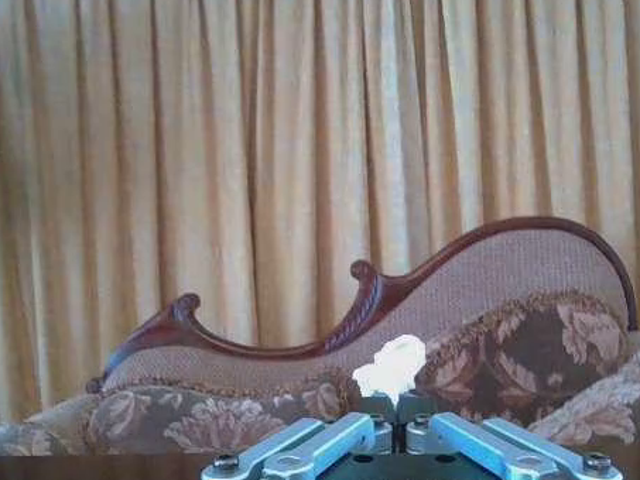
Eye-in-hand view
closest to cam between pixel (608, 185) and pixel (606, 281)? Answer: pixel (606, 281)
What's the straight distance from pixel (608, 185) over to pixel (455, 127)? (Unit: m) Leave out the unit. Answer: 0.64
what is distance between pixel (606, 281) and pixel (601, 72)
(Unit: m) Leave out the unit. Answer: 1.01
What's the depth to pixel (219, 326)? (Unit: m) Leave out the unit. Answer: 2.30
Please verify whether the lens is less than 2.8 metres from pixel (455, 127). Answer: yes
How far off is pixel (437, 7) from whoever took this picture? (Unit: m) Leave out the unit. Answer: 2.24
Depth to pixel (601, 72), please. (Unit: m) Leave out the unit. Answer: 2.13
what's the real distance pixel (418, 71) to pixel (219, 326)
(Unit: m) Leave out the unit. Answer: 1.31
